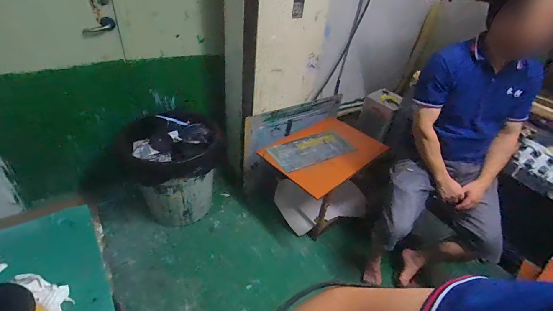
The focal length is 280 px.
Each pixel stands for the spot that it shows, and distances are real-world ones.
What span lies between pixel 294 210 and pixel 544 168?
120.0 cm

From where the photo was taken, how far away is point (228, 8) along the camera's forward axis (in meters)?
1.508

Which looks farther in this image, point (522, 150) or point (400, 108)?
point (400, 108)

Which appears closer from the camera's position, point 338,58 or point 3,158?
point 3,158

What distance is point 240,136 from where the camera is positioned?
5.857 ft

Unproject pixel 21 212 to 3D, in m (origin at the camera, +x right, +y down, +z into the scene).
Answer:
(-1.370, 0.309, 1.522)

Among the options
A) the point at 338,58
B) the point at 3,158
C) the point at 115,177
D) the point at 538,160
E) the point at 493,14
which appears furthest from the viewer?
the point at 338,58

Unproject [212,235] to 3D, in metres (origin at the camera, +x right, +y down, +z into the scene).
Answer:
(-0.380, 0.477, 1.685)

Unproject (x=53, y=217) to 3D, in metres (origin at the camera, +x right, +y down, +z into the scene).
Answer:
(-0.577, 0.162, 0.733)

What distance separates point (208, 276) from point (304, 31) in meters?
1.446

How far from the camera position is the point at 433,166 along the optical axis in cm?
117.5

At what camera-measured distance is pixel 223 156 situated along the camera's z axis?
1.949 meters

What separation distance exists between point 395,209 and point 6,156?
1.923 metres

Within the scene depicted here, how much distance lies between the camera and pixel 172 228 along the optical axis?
1.662 m

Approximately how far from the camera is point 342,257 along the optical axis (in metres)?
1.636

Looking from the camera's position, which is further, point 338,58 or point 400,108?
point 338,58

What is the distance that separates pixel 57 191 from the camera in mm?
1670

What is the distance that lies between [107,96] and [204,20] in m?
0.717

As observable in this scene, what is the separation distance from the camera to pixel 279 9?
1.414 m

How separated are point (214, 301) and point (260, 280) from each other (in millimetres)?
277

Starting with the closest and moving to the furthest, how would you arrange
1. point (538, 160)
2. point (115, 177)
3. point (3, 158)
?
point (538, 160) < point (3, 158) < point (115, 177)

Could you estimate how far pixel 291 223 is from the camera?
5.663 feet

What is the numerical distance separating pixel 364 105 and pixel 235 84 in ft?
3.216
